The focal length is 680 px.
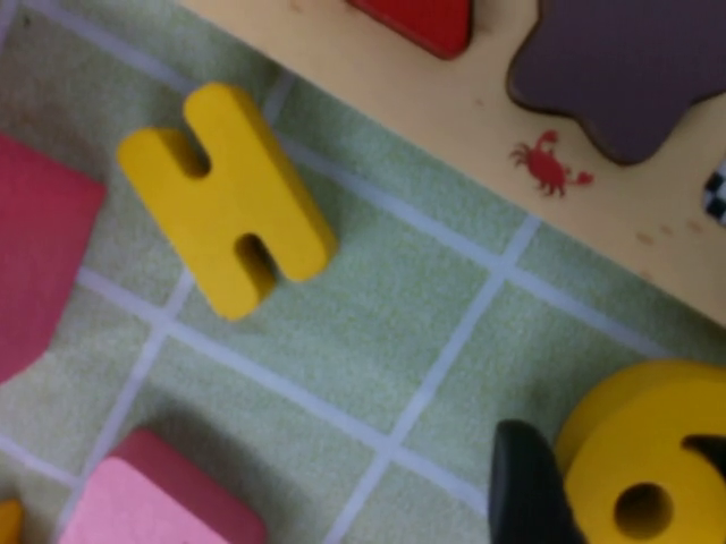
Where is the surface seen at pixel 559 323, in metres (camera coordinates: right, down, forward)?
(0.038, 0.008, 0.128)

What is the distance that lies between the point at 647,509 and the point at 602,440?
19 millimetres

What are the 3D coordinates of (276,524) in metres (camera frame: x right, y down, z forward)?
(-0.016, 0.051, 0.144)

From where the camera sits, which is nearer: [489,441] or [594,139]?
[594,139]

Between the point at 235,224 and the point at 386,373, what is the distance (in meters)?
0.042

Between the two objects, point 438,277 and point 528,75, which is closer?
point 528,75

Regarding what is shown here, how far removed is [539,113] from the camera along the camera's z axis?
0.108m

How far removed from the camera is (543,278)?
0.126 metres

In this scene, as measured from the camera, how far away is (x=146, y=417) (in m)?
0.141

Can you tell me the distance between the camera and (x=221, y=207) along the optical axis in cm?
11.5

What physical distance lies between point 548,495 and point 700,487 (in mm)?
44

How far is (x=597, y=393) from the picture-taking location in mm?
123

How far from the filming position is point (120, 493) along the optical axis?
0.426 feet

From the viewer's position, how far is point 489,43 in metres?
0.107

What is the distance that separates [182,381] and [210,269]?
32mm

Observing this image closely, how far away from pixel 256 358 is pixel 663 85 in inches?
3.37

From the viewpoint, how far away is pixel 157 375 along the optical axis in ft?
0.456

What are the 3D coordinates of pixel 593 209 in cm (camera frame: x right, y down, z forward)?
(3.9, -1.1, 11.2)

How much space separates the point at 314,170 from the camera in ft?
0.410

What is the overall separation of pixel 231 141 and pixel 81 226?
1.36 inches

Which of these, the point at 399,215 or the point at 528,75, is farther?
the point at 399,215
